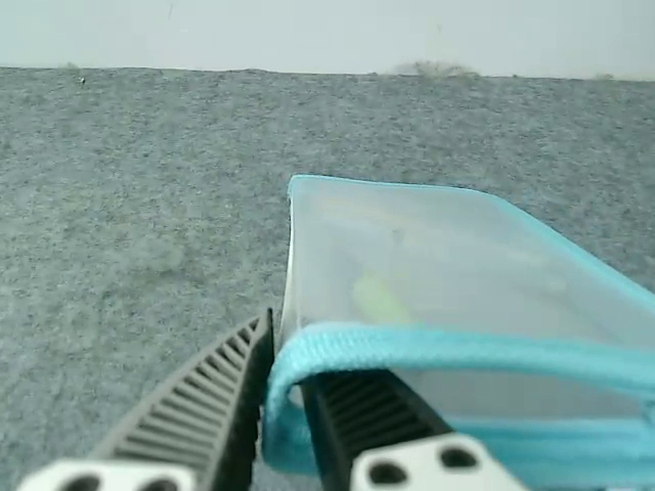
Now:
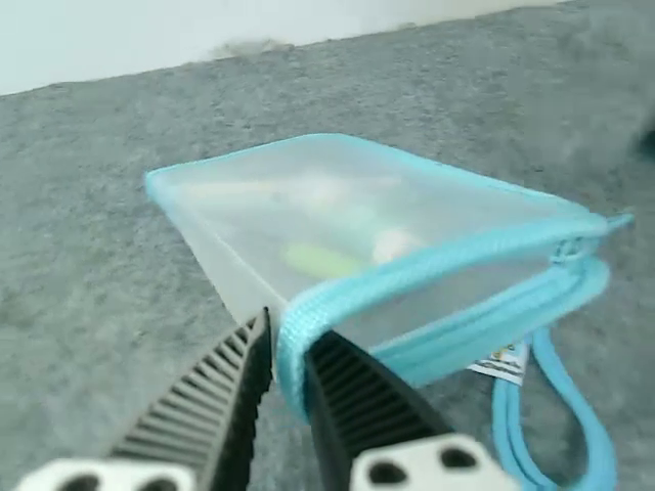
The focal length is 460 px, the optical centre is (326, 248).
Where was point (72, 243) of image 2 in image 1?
[247, 219]
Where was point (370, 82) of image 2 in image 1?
[556, 127]
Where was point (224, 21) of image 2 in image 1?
[417, 40]
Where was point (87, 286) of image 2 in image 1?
[255, 262]
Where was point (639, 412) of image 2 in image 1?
out of view
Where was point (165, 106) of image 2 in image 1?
[345, 110]
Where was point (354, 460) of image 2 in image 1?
on the gripper
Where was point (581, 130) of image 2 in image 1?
out of view
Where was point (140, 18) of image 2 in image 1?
[342, 24]
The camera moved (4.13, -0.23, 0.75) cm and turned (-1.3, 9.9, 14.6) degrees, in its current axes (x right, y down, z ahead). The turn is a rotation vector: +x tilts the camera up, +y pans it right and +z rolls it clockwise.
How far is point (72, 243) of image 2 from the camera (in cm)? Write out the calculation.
Same point in image 1: (247, 219)
Lens distortion: small
Corrected for the turn = (247, 219) rotated by (1.3, -9.9, -14.6) degrees = (156, 239)
Shift in x = 156 - 72 = 84 px
Pixels from centre = 156 - 326 = -170 px
Depth = (focal length * move right - pixels from centre * move ahead) / shift = (460 * 4.13 - (-170) * 0.75) / 84 = (1899.8 - (-127.5)) / 84 = 2027.3 / 84 = 24.1 cm
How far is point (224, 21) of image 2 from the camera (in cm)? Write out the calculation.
Same point in image 1: (417, 40)
Lens distortion: small
Corrected for the turn = (417, 40) rotated by (1.3, -9.9, -14.6) degrees = (281, 23)
Shift in x = 281 - 224 = 57 px
Pixels from centre = 281 - 326 = -45 px
Depth = (focal length * move right - pixels from centre * move ahead) / shift = (460 * 4.13 - (-45) * 0.75) / 57 = (1899.8 - (-33.75)) / 57 = 1933.55 / 57 = 33.9 cm
